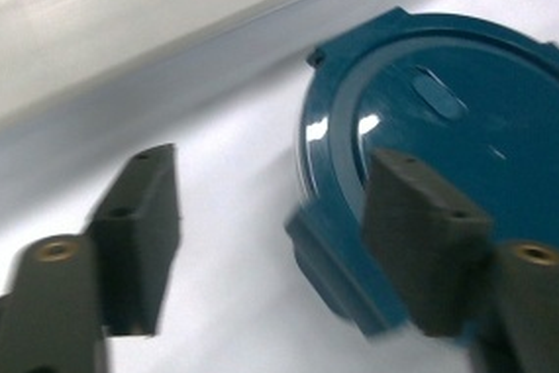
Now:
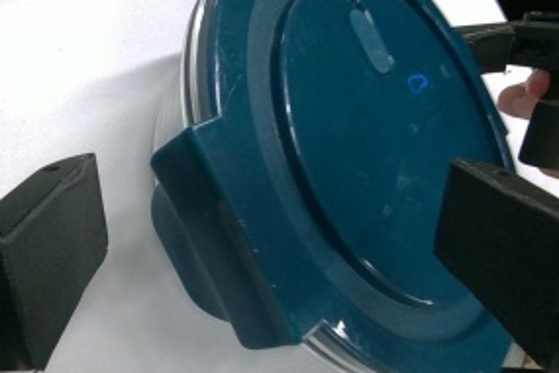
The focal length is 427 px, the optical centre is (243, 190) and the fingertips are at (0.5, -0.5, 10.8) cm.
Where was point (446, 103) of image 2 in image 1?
[539, 120]
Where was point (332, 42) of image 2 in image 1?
[400, 111]
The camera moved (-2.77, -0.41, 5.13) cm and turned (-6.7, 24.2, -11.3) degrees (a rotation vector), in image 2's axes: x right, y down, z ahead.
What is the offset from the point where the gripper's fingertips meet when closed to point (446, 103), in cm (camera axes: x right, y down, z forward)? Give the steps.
In image 1: (539, 120)
Lens distortion: small
Without the rotation = (539, 120) rotated by (6.7, -24.2, 11.3) degrees = (337, 118)
Shift in x = 337 − 446 = -109 px
Pixels from centre = 337 − 243 = 94 px
Depth = (focal length × move right − pixels from centre × move ahead) / shift = (427 × (-2.77) − 94 × 5.13) / (-109) = (-1182.79 − 482.22) / (-109) = -1665.01 / (-109) = 15.3 cm
Right of the camera = (x − centre x) × depth / focal length = (446 − 243) × 15.3 / 427 = 7.3 cm
Down from the camera = (y − centre y) × depth / focal length = (103 − 190) × 15.3 / 427 = -3.1 cm
Offset = (right, down, depth) − fingertips = (7.3, -3.1, 15.3) − (0.5, -0.5, 10.8) = (6.8, -2.6, 4.5) cm
Would closing now pinch that exact spot? no
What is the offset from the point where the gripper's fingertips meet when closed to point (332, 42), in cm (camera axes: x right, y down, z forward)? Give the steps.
In image 1: (400, 111)
Lens distortion: small
Without the rotation = (400, 111) rotated by (6.7, -24.2, 11.3) degrees = (232, 79)
Shift in x = 232 − 332 = -100 px
Pixels from centre = 232 − 243 = -11 px
Depth = (focal length × move right − pixels from centre × move ahead) / shift = (427 × (-2.77) − (-11) × 5.13) / (-100) = (-1182.79 − (-56.43)) / (-100) = -1126.36 / (-100) = 11.3 cm
Right of the camera = (x − centre x) × depth / focal length = (332 − 243) × 11.3 / 427 = 2.4 cm
Down from the camera = (y − centre y) × depth / focal length = (42 − 190) × 11.3 / 427 = -3.9 cm
Offset = (right, down, depth) − fingertips = (2.4, -3.9, 11.3) − (0.5, -0.5, 10.8) = (1.9, -3.4, 0.5) cm
Would closing now pinch that exact spot? no
